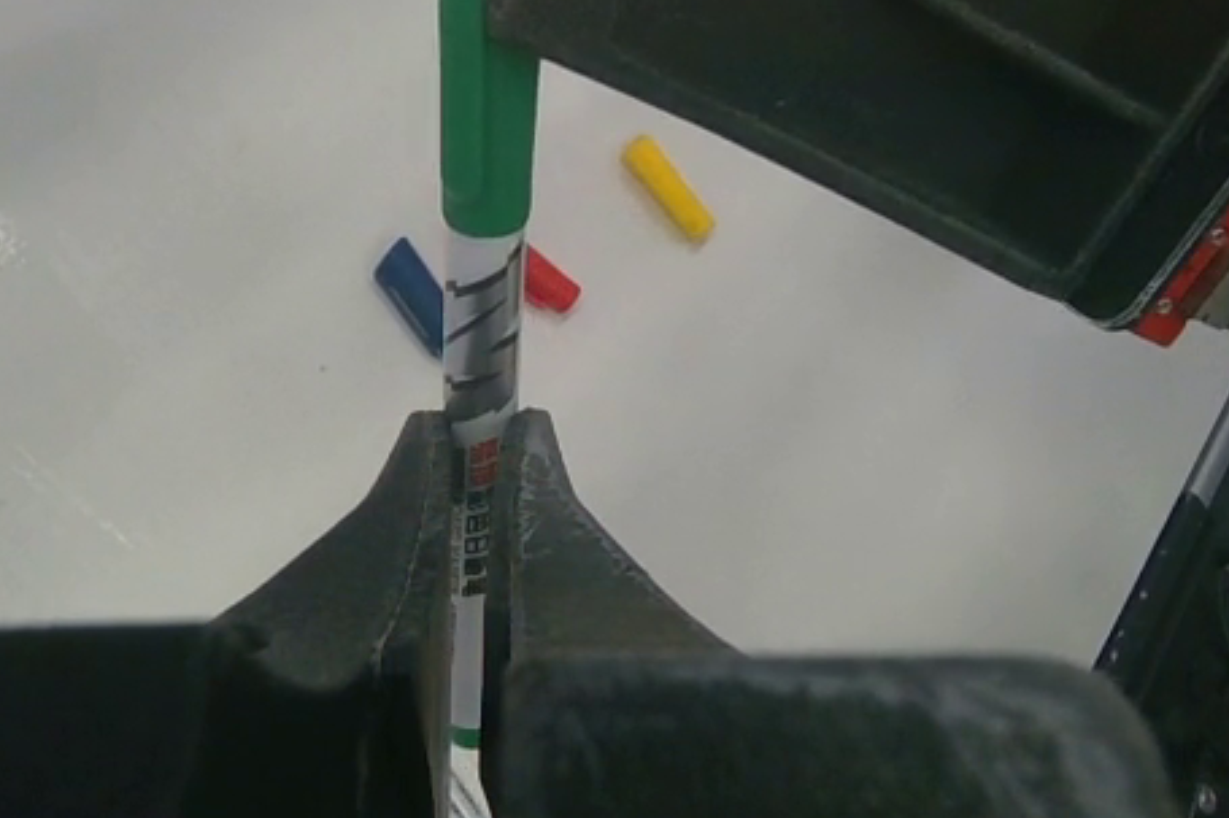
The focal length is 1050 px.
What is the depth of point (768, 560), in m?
0.344
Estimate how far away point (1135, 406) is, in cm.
45.1
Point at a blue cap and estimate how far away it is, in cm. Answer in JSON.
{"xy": [401, 274], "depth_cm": 31.2}
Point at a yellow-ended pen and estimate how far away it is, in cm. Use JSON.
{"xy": [646, 160], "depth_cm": 36.9}
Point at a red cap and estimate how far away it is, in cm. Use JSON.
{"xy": [549, 290], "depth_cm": 33.3}
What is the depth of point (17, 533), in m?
0.253
